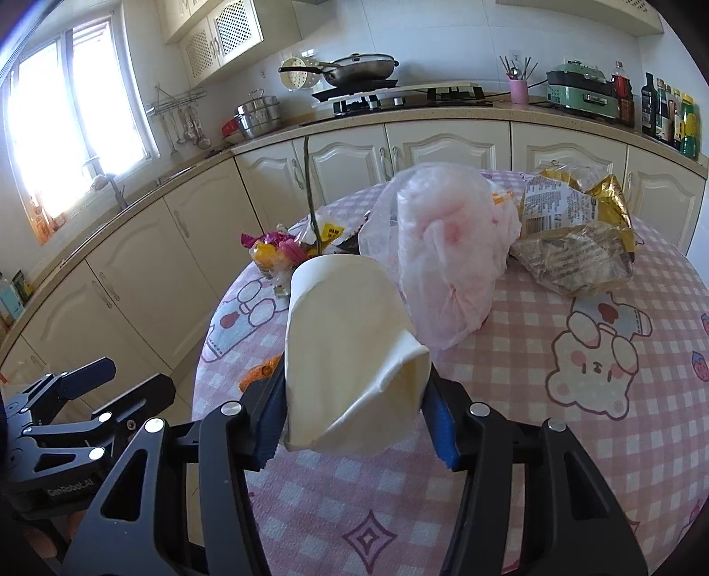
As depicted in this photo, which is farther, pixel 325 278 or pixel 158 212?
pixel 158 212

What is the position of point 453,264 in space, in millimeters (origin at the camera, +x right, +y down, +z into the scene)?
(50, -12, 131)

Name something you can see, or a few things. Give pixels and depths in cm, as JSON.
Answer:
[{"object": "crumpled white paper cup", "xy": [350, 355], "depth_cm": 10.2}, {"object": "gold wrapper", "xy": [575, 231], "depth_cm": 16.2}, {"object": "pink bag", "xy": [442, 253], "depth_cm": 12.8}]

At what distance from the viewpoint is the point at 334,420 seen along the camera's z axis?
87 millimetres

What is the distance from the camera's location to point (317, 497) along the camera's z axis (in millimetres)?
112

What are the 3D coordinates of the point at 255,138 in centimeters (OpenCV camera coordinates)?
(-52.6, -80.2, 124.0)

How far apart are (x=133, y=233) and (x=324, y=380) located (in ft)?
3.852

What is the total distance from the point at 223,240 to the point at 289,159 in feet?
1.729

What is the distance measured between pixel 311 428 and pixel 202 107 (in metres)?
2.124

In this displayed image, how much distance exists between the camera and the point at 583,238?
155 mm

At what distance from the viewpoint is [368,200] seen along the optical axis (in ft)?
1.275

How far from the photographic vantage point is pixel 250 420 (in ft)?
0.238

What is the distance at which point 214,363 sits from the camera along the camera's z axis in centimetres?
20.4

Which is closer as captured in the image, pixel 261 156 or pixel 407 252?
pixel 407 252

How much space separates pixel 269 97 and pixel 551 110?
147.7cm

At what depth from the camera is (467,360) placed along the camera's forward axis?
15.9 centimetres

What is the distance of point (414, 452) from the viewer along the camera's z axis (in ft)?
0.403

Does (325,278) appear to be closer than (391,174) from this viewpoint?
Yes
